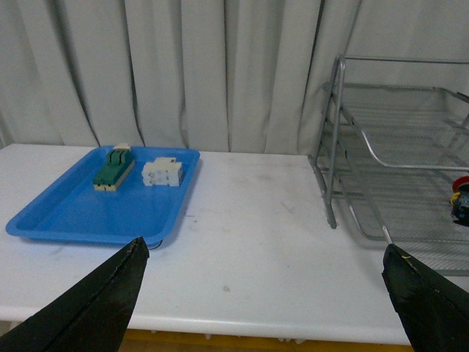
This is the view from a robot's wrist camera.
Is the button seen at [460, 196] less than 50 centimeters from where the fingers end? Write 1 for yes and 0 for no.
1
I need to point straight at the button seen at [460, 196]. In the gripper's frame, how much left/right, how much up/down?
right 28.2 centimeters; down 13.5 centimeters
